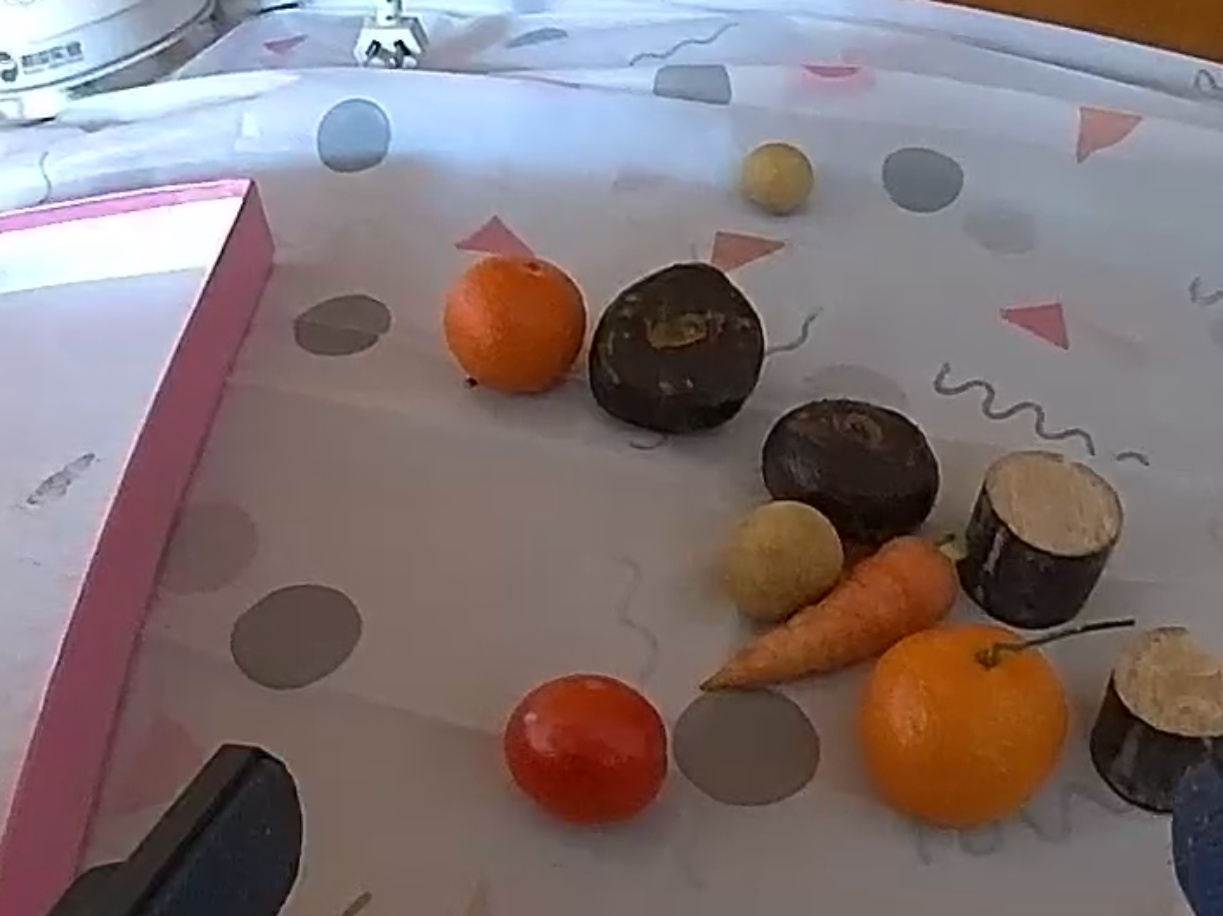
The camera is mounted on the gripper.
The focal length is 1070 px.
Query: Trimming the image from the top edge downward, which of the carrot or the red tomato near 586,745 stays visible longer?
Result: The red tomato.
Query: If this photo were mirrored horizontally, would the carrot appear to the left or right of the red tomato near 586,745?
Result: Left.
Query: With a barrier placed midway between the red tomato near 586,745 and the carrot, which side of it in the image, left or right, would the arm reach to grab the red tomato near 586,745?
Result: Left.
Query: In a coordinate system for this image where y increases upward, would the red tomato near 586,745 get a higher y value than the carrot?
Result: No.
